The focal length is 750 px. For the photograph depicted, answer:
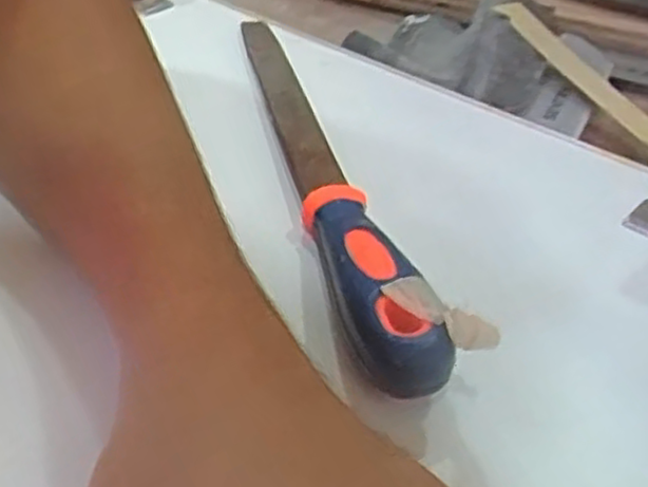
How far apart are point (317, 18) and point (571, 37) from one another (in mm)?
170

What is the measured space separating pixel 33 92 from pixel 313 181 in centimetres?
11.5

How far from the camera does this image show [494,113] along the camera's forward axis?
0.381 meters

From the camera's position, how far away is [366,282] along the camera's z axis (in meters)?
0.240

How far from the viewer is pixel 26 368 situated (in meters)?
0.236

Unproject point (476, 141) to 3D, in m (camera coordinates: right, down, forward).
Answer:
(0.071, -0.048, 0.364)

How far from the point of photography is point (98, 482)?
0.553 feet

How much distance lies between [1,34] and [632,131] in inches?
11.85

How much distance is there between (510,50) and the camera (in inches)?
17.10

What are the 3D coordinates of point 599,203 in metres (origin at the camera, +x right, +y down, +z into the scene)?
(0.115, -0.016, 0.330)

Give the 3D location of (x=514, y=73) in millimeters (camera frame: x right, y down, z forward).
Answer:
(101, -91, 422)

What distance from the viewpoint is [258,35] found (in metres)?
0.436

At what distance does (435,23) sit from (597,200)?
226 mm

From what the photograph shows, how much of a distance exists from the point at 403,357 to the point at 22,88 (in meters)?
0.173

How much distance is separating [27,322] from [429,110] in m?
0.221

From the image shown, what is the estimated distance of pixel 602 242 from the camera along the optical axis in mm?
308

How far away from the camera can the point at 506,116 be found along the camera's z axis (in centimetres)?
37.8

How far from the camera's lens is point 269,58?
40.7 cm
